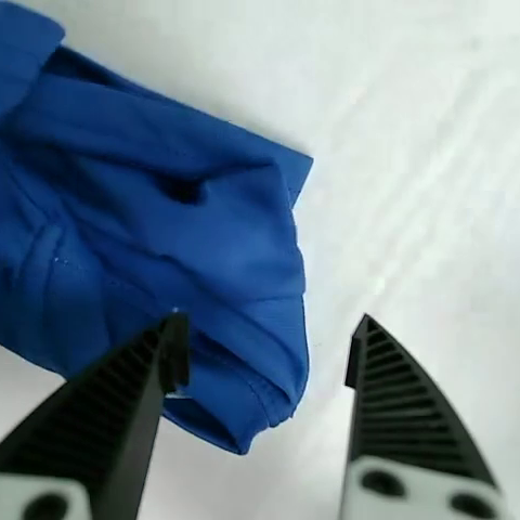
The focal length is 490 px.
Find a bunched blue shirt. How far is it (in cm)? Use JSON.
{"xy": [115, 217], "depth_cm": 14.8}
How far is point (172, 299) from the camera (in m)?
0.16
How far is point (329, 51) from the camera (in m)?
0.15
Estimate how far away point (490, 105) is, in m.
0.15
